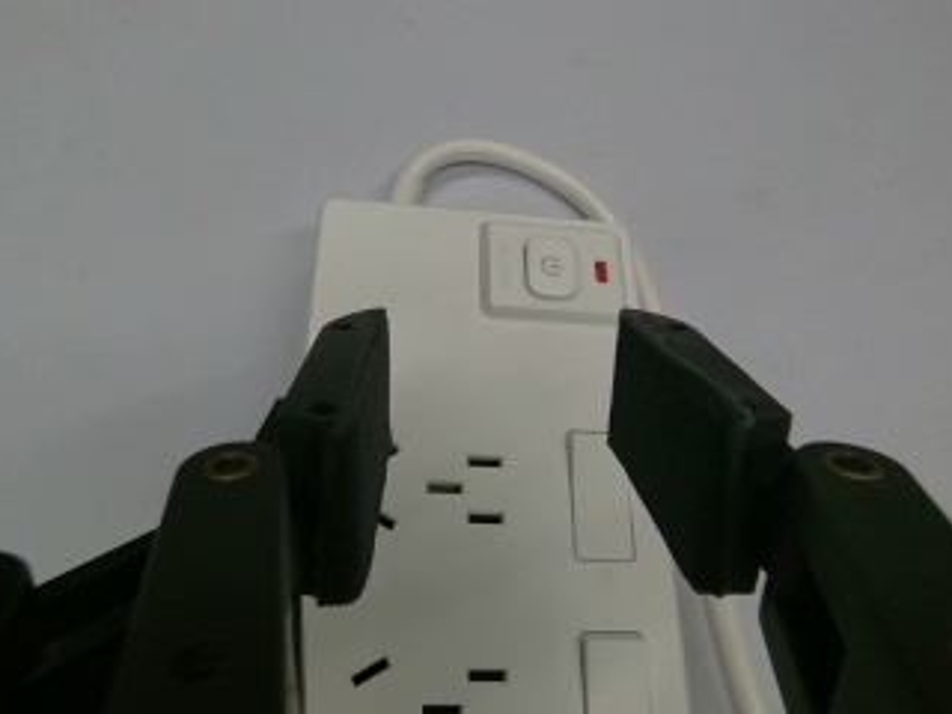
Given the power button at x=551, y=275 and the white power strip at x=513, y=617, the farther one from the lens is the power button.
